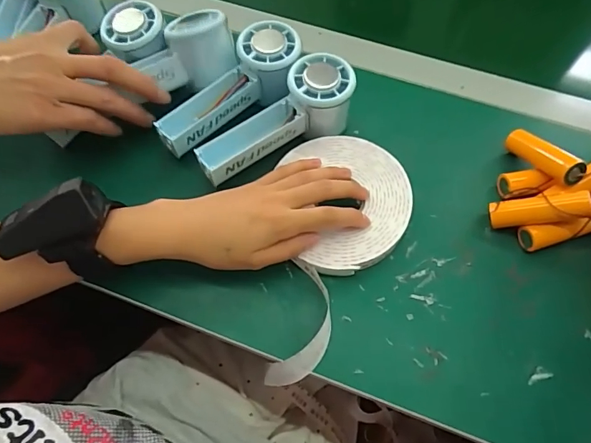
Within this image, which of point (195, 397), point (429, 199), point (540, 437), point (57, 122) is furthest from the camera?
point (195, 397)

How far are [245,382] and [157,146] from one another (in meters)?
0.271

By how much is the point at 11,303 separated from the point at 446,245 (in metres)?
0.349

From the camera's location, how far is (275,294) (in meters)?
0.360

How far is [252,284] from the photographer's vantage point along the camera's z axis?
14.02 inches

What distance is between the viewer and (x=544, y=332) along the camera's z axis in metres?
0.335

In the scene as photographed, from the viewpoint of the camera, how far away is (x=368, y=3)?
0.988 metres

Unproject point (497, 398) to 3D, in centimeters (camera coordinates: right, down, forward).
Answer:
(14.7, 12.9, 31.3)

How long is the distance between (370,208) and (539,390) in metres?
0.184

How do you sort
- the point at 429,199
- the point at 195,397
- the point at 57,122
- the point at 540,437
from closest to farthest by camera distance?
1. the point at 540,437
2. the point at 57,122
3. the point at 429,199
4. the point at 195,397

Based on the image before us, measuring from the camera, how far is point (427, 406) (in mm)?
311

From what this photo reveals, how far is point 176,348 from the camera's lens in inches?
19.36

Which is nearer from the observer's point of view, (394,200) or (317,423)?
(394,200)

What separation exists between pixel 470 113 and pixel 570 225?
0.144 meters

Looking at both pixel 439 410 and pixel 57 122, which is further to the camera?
pixel 57 122

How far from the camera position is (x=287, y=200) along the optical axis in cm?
33.1

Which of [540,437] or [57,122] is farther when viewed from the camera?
[57,122]

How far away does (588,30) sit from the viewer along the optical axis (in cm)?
69.8

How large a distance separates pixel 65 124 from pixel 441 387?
0.353m

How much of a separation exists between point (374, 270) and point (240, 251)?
0.116 meters

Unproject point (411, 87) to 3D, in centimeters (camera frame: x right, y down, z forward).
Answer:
(11.9, -13.7, 44.0)

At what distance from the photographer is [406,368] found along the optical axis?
324mm

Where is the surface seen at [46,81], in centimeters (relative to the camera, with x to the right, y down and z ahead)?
(-19.1, -10.8, 33.5)
